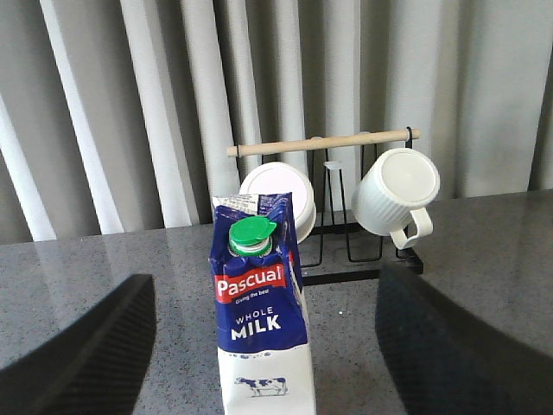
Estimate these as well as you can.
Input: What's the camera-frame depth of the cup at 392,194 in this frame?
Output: 0.464 meters
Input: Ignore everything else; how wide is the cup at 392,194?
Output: 0.077 meters
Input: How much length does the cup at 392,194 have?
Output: 0.111 meters
